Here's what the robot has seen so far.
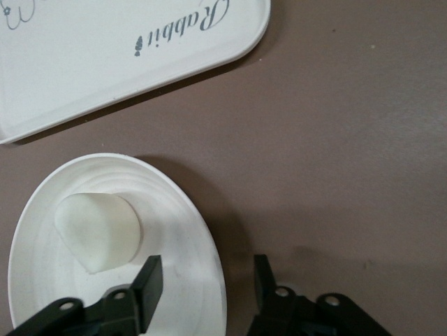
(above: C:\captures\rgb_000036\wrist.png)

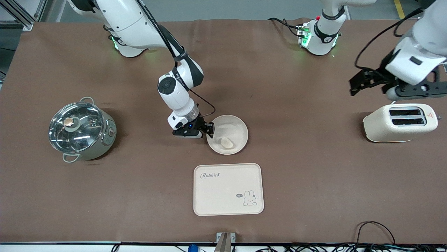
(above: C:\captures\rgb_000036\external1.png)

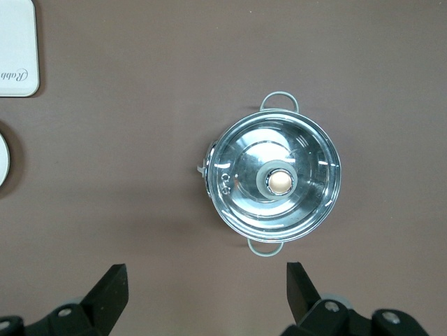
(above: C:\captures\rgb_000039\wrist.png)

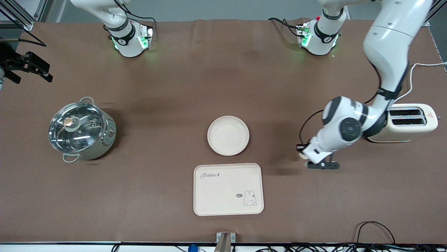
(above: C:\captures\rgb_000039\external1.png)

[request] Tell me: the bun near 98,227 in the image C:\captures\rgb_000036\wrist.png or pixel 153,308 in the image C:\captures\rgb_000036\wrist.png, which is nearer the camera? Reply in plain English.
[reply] Between the bun near 98,227 in the image C:\captures\rgb_000036\wrist.png and pixel 153,308 in the image C:\captures\rgb_000036\wrist.png, the one closer to the camera is pixel 153,308 in the image C:\captures\rgb_000036\wrist.png.
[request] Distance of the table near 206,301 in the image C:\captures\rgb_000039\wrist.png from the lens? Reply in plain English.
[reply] The estimated depth of the table near 206,301 in the image C:\captures\rgb_000039\wrist.png from the camera is 0.644 m.
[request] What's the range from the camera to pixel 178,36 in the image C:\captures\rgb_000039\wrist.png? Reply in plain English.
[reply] The photo places pixel 178,36 in the image C:\captures\rgb_000039\wrist.png at a depth of 0.592 m.
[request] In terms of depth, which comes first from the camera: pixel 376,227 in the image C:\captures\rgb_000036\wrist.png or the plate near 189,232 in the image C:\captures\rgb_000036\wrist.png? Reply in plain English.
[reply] Comparing pixel 376,227 in the image C:\captures\rgb_000036\wrist.png with the plate near 189,232 in the image C:\captures\rgb_000036\wrist.png, the nearer to the camera is pixel 376,227 in the image C:\captures\rgb_000036\wrist.png.
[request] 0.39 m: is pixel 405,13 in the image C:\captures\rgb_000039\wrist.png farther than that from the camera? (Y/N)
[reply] Y
